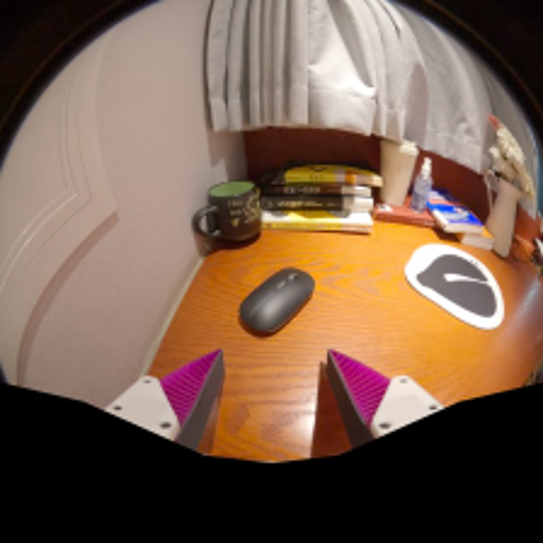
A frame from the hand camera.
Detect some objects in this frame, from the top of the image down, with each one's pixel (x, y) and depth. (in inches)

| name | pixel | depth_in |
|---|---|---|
| white cup | [398, 161] | 13.5 |
| book | [304, 173] | 15.7 |
| clear spray bottle | [425, 180] | 13.4 |
| book | [328, 190] | 15.2 |
| book | [270, 202] | 15.9 |
| dark green mug | [231, 212] | 12.5 |
| book | [381, 212] | 15.8 |
| book | [326, 221] | 14.7 |
| black computer mouse | [289, 289] | 9.9 |

